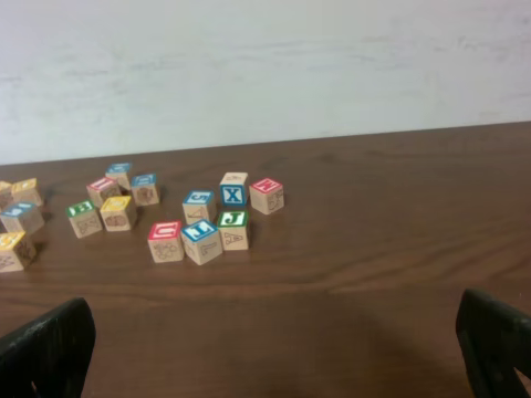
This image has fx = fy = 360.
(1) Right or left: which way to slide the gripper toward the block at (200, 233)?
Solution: Left, no doubt.
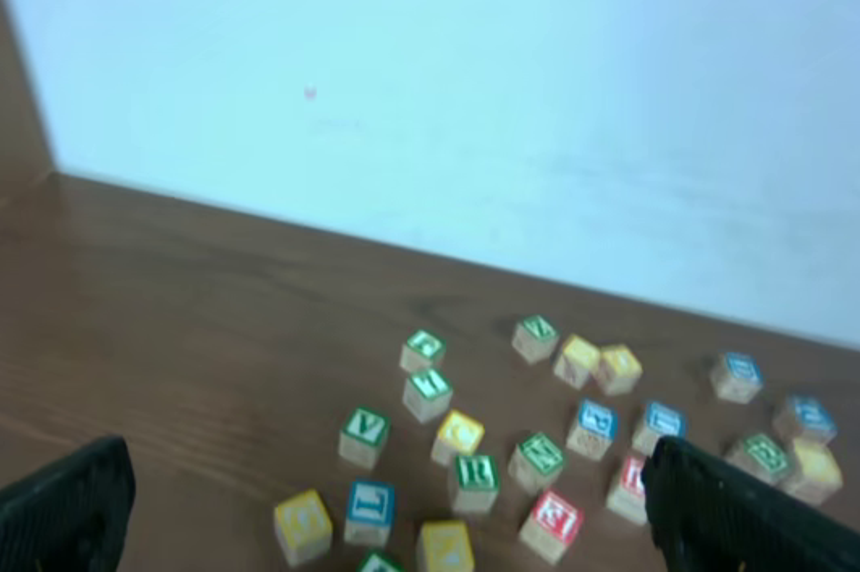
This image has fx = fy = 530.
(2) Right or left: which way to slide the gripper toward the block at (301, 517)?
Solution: Left, no doubt.
